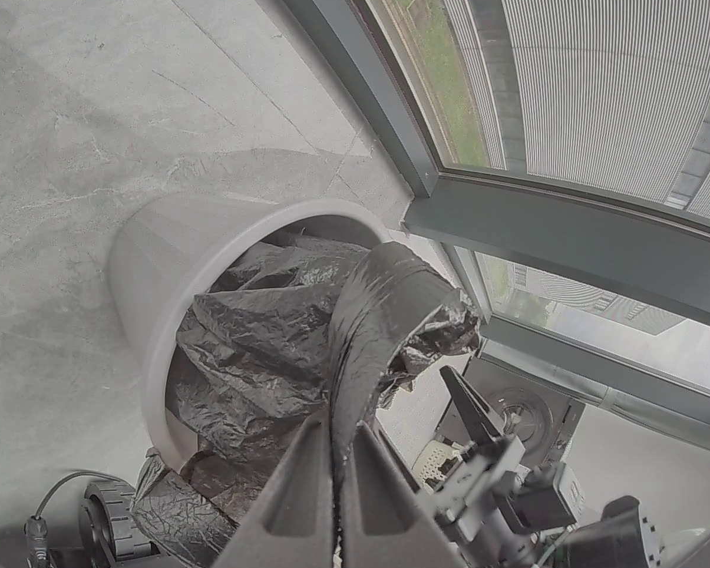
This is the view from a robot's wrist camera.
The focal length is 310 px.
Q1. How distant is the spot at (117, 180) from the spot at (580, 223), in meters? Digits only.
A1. 0.749

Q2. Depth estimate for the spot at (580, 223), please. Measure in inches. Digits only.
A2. 20.7

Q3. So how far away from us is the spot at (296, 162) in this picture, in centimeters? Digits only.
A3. 42.0

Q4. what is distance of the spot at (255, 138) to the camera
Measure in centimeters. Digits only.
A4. 35.3

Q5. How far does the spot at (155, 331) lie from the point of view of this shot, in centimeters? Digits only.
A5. 12.1

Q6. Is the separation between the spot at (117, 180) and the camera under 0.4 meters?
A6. Yep.

